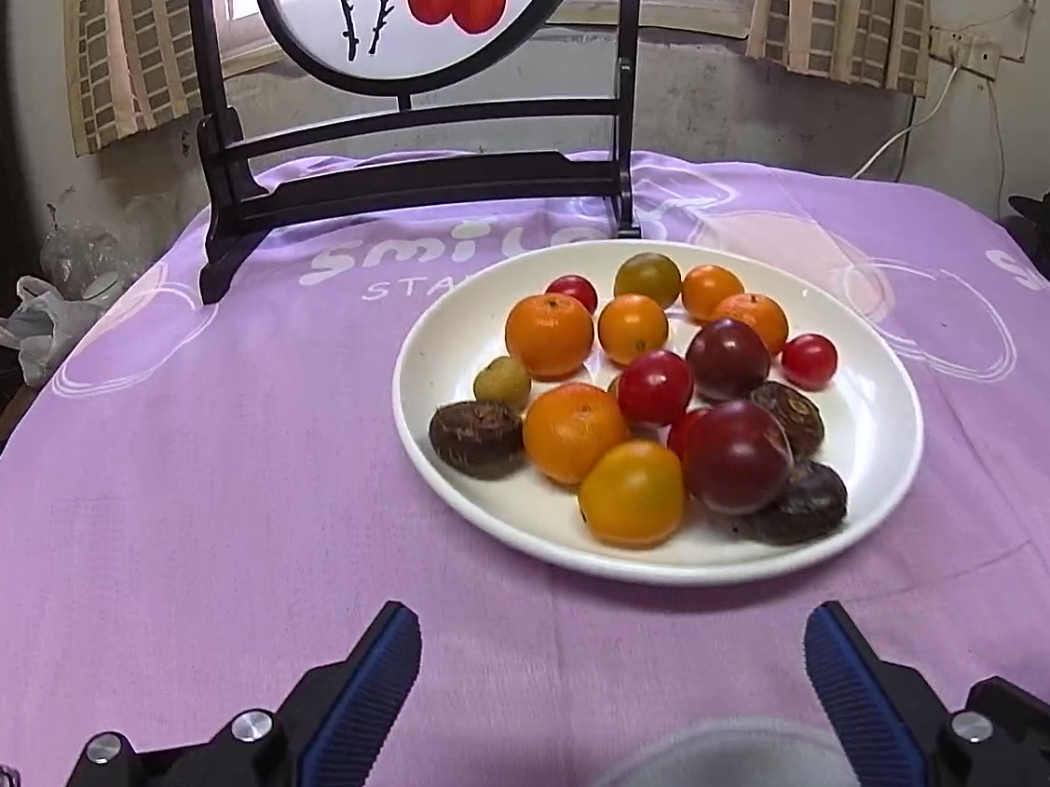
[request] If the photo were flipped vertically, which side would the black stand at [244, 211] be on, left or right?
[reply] left
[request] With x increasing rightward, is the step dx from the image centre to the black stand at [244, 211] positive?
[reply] no
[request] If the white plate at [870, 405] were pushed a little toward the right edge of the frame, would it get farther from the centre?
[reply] yes
